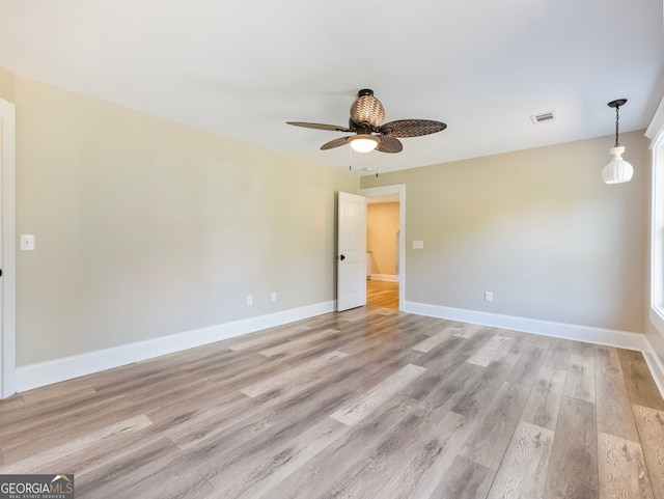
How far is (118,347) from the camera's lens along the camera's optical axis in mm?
2848

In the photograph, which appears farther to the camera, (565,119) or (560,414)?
(565,119)

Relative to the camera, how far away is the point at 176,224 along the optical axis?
323cm

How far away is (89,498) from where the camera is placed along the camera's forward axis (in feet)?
4.52

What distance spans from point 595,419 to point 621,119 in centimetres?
292

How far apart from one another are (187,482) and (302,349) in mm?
1915

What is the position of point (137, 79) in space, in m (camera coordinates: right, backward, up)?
(-1.56, -2.36, 1.37)

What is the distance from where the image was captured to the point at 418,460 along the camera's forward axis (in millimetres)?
1653

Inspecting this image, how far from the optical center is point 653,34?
5.86 ft

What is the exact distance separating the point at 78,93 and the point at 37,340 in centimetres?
215

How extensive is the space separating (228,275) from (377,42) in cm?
296

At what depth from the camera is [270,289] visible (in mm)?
4230

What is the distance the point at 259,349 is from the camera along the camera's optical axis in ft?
11.0

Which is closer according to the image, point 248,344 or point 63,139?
point 63,139

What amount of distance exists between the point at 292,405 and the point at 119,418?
1.18 m

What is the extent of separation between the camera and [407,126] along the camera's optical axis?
2.27m

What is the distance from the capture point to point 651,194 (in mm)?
3059

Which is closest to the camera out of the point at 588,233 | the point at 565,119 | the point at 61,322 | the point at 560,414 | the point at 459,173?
the point at 560,414

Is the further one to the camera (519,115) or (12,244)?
(519,115)

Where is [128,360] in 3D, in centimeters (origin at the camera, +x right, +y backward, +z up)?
(-201, -289, -110)

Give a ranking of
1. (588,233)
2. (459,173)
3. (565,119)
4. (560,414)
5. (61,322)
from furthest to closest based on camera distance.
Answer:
(459,173), (588,233), (565,119), (61,322), (560,414)

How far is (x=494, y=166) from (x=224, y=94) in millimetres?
3702

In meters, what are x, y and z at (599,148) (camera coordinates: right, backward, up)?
(3.21, -3.52, 1.21)
